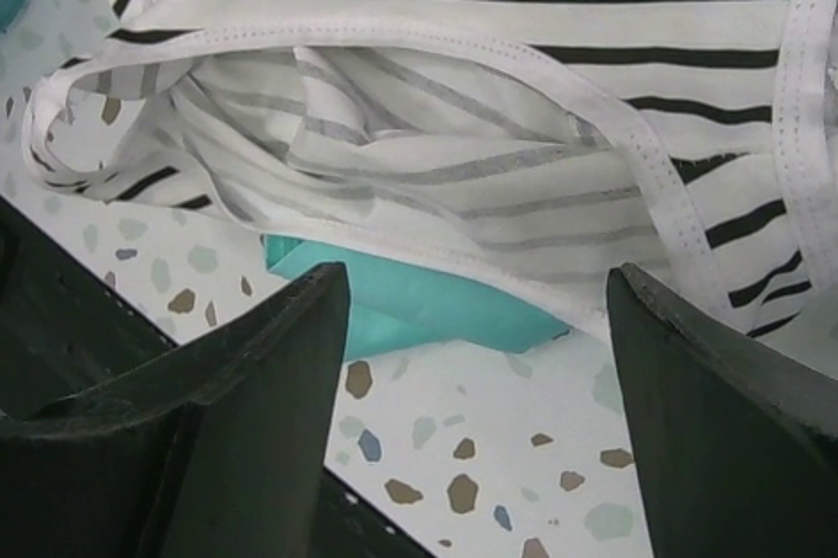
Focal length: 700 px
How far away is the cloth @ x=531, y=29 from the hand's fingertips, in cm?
9.5

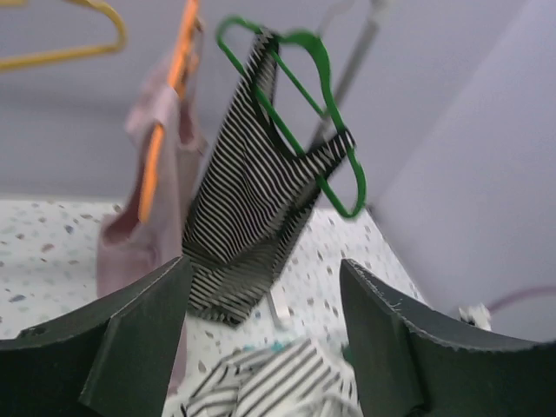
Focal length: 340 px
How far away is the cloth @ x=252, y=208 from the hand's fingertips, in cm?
39.0

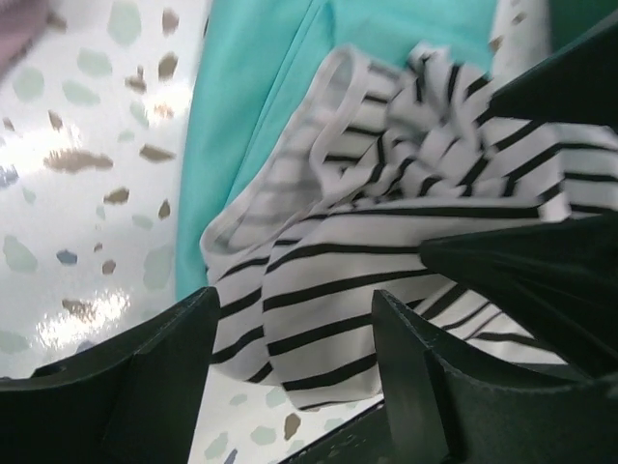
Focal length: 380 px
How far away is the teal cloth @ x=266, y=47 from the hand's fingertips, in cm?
13.9

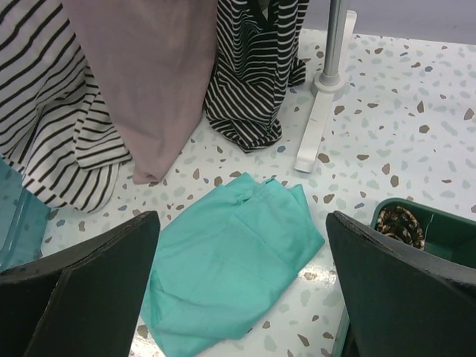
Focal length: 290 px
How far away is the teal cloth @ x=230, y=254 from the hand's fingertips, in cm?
27.7

